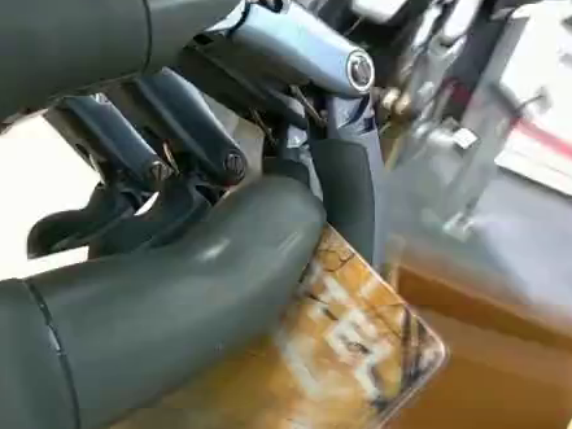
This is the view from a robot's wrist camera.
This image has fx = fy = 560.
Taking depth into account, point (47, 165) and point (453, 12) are 1.66 metres apart.
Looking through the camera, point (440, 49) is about 1.85 metres away.
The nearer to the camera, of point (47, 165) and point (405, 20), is point (47, 165).
